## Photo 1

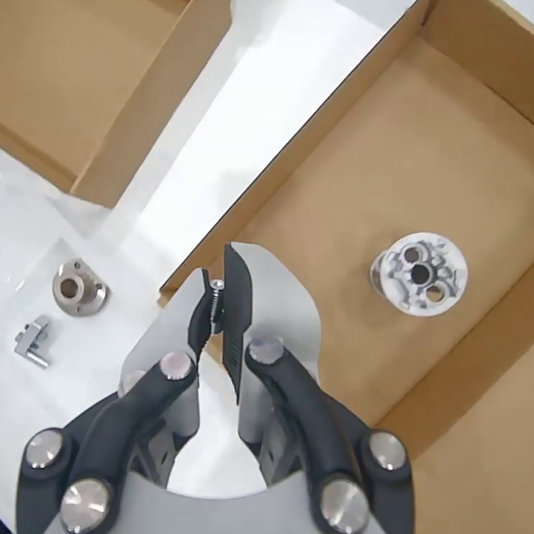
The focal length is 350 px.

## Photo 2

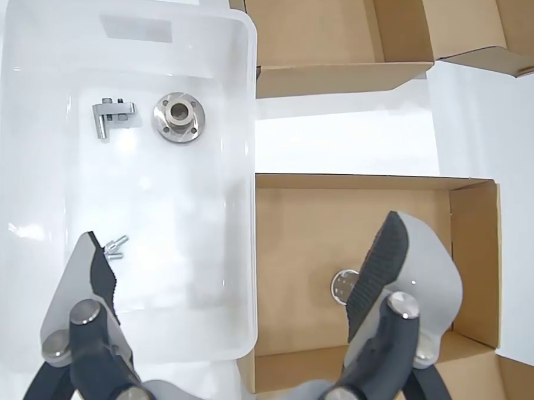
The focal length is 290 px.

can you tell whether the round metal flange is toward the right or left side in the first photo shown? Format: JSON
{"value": "left"}
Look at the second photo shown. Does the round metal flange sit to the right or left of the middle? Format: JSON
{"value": "left"}
